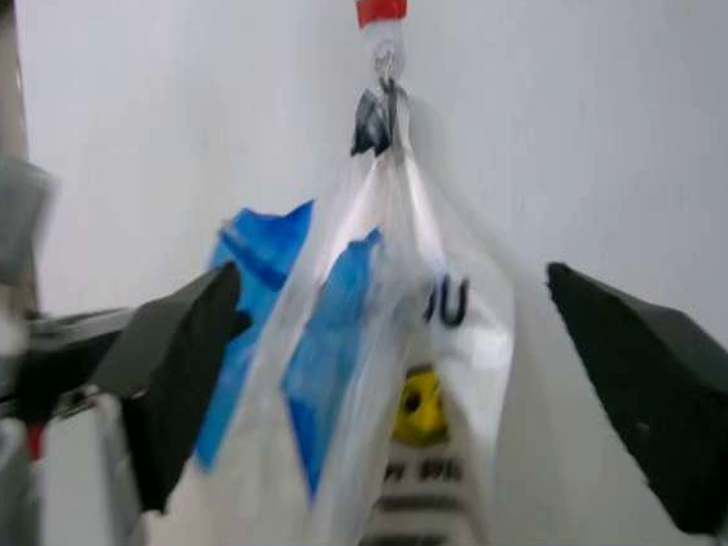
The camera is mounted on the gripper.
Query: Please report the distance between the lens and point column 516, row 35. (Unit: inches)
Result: 15.5
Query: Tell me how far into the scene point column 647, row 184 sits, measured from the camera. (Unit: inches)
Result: 13.8
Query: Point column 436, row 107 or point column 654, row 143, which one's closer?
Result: point column 654, row 143
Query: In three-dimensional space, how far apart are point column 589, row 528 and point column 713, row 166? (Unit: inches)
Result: 9.9
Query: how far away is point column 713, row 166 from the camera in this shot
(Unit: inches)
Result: 13.0
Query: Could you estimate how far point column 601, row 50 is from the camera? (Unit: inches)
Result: 14.3
